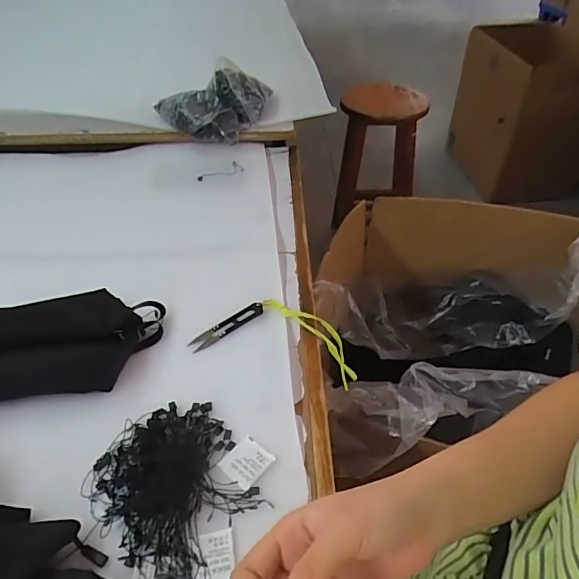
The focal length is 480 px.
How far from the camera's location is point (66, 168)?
0.843 meters

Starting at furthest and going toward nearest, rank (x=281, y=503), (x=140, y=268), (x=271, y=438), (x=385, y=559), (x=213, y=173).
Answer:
(x=213, y=173) > (x=140, y=268) > (x=271, y=438) > (x=281, y=503) > (x=385, y=559)

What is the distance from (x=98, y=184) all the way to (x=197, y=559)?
0.626 m

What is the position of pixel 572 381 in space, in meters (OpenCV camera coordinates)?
(0.229, 0.074, 0.384)

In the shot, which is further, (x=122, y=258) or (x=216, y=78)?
(x=216, y=78)

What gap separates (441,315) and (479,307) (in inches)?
3.40

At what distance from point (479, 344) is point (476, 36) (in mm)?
1706

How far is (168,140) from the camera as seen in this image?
0.907 m

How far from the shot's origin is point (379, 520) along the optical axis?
26.2 cm

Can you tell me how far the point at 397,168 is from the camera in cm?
171.2

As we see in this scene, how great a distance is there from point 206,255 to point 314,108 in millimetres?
1606

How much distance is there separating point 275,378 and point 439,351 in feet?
2.388

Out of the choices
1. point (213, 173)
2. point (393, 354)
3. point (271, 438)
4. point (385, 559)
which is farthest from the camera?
point (393, 354)

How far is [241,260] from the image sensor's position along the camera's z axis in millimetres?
677

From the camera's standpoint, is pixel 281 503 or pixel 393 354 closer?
pixel 281 503

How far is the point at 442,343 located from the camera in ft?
3.810

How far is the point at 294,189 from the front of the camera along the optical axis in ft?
2.791

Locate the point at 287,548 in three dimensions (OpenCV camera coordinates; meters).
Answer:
(-0.001, 0.145, 0.267)

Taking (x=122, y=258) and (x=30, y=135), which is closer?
(x=122, y=258)

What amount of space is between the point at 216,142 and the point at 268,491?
666 mm

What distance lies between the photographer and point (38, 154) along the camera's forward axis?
87.5cm

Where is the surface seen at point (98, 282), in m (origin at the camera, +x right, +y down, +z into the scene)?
(-0.269, -0.010, 0.672)

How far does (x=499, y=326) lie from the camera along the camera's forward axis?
1.118 metres
